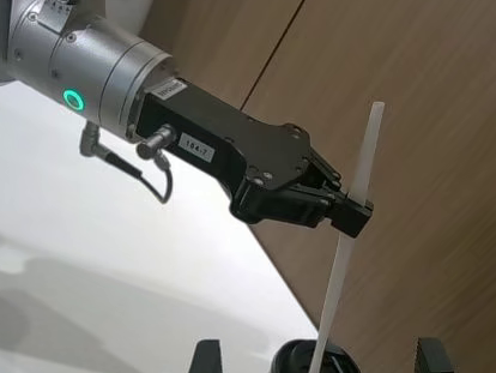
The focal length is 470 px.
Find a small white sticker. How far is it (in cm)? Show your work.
Location: (187, 142)
Endpoints: (180, 139), (212, 155)
Size in the image = √((212 - 180)² + (155 - 139)²) = 36 px
Physical size ≈ 2.0 cm
Depth = focal length × physical size / size in the image = 470 × 2.0 / 36 = 26.1 cm
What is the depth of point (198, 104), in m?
0.27
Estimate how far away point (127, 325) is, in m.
0.46
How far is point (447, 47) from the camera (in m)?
0.50
